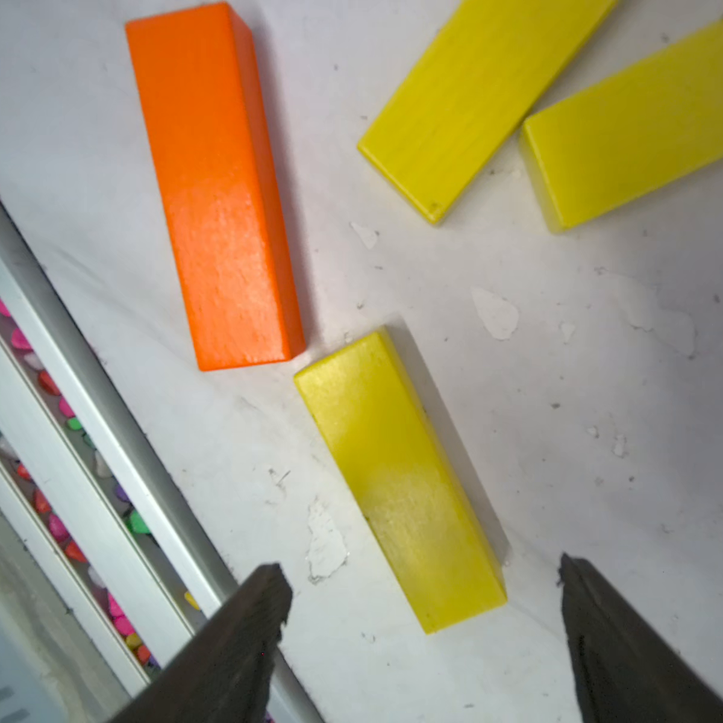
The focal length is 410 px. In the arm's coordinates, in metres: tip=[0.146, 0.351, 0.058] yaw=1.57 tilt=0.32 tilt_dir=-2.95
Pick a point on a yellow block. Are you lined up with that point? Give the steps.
Yellow block: pixel (397, 476)
Going straight down, the gripper lands at: (428, 515)
Error right in the image ≈ -0.010 m
Error up in the image ≈ 0.012 m
Image right, in the arm's axes = (cos(yaw), sin(yaw)) = (cos(1.57), sin(1.57)) = (0.001, 1.000)
Image up, in the arm's axes = (-sin(yaw), cos(yaw)) = (-1.000, 0.001)
Move = error right × image right + error up × image up = -0.010 × (0.001, 1.000) + 0.012 × (-1.000, 0.001) = (-0.012, -0.010) m
Target = tip + move = (0.146, 0.351) + (-0.012, -0.010) = (0.134, 0.341) m
Length of the move = √((-0.012)² + (-0.010)²) = 0.016 m
Lined up (within 0.02 m)? 0.016 < 0.02, so yes
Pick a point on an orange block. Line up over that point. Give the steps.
Orange block: pixel (216, 187)
Going straight down, the gripper lands at: (428, 515)
Error right in the image ≈ -0.060 m
Error up in the image ≈ 0.091 m
Image right, in the arm's axes = (cos(yaw), sin(yaw)) = (cos(1.57), sin(1.57)) = (0.001, 1.000)
Image up, in the arm's axes = (-sin(yaw), cos(yaw)) = (-1.000, 0.001)
Move = error right × image right + error up × image up = -0.060 × (0.001, 1.000) + 0.091 × (-1.000, 0.001) = (-0.091, -0.060) m
Target = tip + move = (0.146, 0.351) + (-0.091, -0.060) = (0.055, 0.291) m
Length of the move = √((-0.091)² + (-0.060)²) = 0.109 m
Already lined up (within 0.02 m)? 0.109 ≥ 0.02, so no
